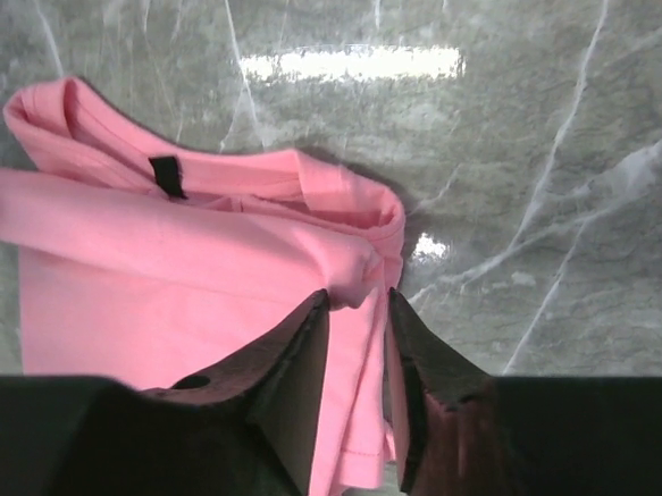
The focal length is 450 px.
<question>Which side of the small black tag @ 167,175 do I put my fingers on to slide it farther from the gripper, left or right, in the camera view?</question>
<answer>right</answer>
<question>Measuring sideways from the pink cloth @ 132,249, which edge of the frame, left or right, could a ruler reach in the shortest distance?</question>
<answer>left</answer>
